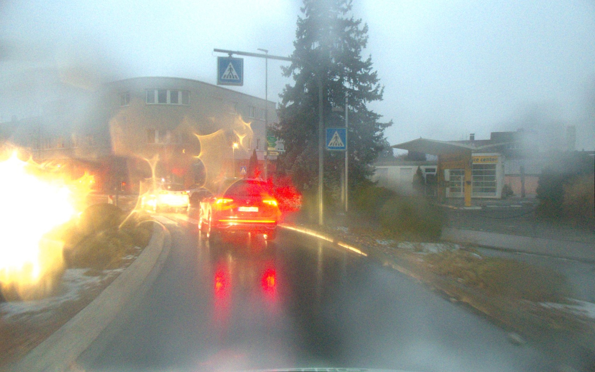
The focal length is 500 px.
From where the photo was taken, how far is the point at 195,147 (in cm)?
4808

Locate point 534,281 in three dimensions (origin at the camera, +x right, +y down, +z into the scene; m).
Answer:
(3.29, 1.33, 7.11)

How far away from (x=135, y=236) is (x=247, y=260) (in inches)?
114

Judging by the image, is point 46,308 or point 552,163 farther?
point 552,163

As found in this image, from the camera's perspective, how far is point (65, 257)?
6392mm

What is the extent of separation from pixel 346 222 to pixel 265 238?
19.3 feet

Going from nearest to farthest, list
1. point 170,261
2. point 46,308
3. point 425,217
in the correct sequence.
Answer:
point 46,308 < point 170,261 < point 425,217

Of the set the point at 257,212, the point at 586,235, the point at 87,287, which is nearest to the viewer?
the point at 87,287

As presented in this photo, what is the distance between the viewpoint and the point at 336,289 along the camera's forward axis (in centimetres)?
1788

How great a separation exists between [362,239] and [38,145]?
5548cm

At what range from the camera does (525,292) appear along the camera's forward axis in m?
6.83

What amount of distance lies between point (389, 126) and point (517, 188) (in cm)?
4219

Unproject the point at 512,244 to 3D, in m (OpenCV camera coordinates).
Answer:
(5.82, 1.62, 13.84)

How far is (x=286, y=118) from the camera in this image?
28.3 m

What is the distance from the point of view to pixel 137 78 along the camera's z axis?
152 ft

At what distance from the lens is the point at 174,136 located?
4693 centimetres

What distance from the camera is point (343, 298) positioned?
17.9 m

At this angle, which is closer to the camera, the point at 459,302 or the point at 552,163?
the point at 459,302

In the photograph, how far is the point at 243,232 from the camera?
12.4m

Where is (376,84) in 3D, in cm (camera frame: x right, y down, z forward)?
(454, -578, 3073)

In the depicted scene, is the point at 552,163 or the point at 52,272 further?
the point at 552,163

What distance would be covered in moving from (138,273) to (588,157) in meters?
22.6

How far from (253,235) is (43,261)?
21.9ft
